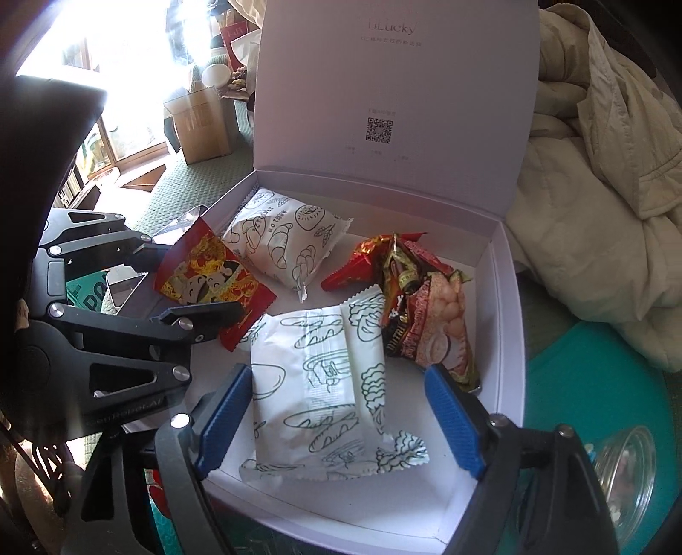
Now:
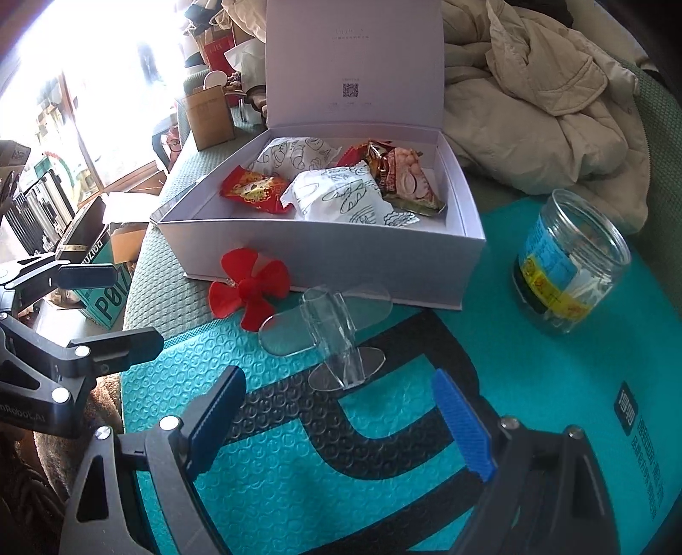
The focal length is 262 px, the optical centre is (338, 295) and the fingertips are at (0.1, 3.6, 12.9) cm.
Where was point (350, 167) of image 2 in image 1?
[350, 309]
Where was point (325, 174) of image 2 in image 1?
[301, 340]
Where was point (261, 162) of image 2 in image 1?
[228, 242]
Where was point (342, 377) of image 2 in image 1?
out of view
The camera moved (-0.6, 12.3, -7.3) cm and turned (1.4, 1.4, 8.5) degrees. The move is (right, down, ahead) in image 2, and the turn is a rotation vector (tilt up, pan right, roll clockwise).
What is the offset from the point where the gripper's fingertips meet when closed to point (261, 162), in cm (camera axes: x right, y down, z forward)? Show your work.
Match in image 1: (228, 242)
Lens distortion: too large to triangulate
Estimated depth ≈ 25.2 cm
Right of the camera ≈ -8.5 cm
Down from the camera ≈ -14.5 cm
Offset = (right, down, depth) - fingertips = (-8.5, -14.5, 25.2) - (0.1, 3.6, 12.9) = (-8.6, -18.1, 12.3) cm
If I closed now, would that point be between the fingertips? no
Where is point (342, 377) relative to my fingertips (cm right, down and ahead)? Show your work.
Match in image 1: out of view, so can't triangulate
Estimated depth ≈ 13.5 cm
Right of the camera = (x - centre x) × depth / focal length = (342 - 338) × 13.5 / 262 = 0.2 cm
Down from the camera = (y - centre y) × depth / focal length = (377 - 295) × 13.5 / 262 = 4.2 cm
Offset = (right, down, depth) - fingertips = (0.2, 4.2, 13.5) - (0.1, 3.6, 12.9) = (0.1, 0.6, 0.6) cm
If I closed now, would that point be between the fingertips? yes
